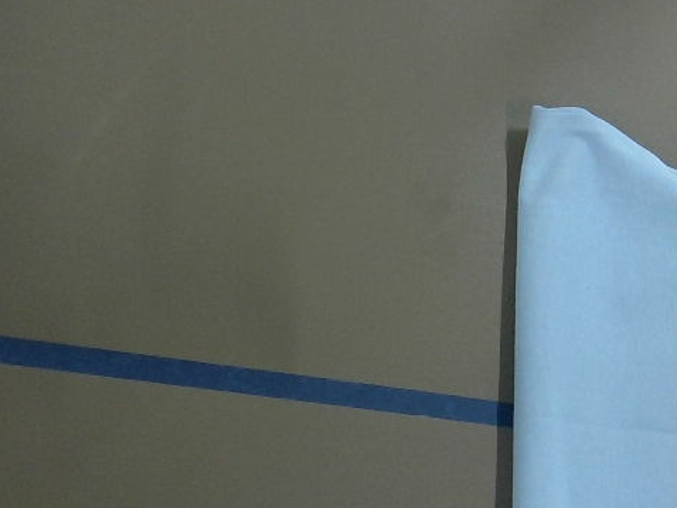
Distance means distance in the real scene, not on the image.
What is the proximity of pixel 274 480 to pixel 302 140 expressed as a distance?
0.469 ft

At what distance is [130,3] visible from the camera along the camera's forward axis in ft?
0.99

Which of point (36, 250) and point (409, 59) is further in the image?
point (409, 59)

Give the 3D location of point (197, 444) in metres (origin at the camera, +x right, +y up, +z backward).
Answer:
(-0.053, -0.072, -0.257)

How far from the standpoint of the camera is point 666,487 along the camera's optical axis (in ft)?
0.91

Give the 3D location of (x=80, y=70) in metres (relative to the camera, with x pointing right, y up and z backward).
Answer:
(-0.112, 0.080, -0.289)

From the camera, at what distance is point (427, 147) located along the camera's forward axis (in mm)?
306

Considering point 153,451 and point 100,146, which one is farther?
point 100,146

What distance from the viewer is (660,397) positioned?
289 millimetres

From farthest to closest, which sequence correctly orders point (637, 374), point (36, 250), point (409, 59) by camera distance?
point (409, 59)
point (637, 374)
point (36, 250)

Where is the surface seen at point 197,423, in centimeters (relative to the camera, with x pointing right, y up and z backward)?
(-5.4, -6.5, -25.9)

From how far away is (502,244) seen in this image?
299 mm

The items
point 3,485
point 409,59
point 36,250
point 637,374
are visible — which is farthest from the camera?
point 409,59

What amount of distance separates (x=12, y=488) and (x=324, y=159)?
17.6 centimetres

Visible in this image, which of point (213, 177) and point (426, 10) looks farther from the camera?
point (426, 10)

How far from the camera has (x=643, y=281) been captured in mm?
304

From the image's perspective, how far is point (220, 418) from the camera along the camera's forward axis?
0.855 feet

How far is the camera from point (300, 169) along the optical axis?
0.29 m

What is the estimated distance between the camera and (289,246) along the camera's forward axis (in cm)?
28.3

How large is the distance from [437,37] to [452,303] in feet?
0.44

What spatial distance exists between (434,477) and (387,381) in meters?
0.04

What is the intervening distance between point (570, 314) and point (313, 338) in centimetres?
11.4

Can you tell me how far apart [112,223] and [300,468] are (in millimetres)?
124
